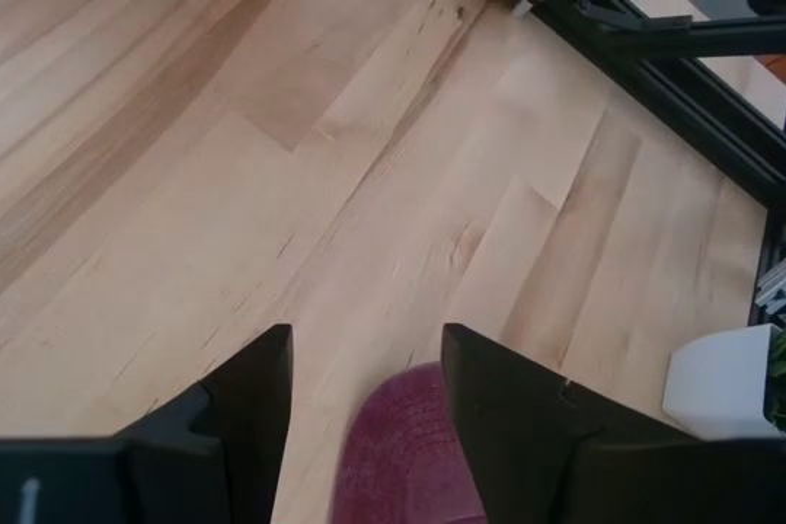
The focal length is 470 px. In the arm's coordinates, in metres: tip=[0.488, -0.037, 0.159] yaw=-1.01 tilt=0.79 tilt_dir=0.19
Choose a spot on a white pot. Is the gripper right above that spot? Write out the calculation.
White pot: at (716, 379)
Going straight down, the gripper lands at: (244, 407)
Gap right in the picture ≈ 0.300 m
Gap up in the picture ≈ 0.021 m
Picture right, in the arm's axes = (cos(yaw), sin(yaw)) = (cos(-1.01), sin(-1.01)) = (0.532, -0.847)
Picture up, in the arm's axes = (-sin(yaw), cos(yaw)) = (0.847, 0.532)
Move = gap right × picture right + gap up × picture up = 0.300 × (0.532, -0.847) + 0.021 × (0.847, 0.532) = (0.177, -0.243) m
Goal = tip + move = (0.488, -0.037) + (0.177, -0.243) = (0.665, -0.280) m
Distance to move = √(0.177² + (-0.243)²) = 0.301 m
Lined up (within 0.02 m)? 0.301 ≥ 0.02, so no
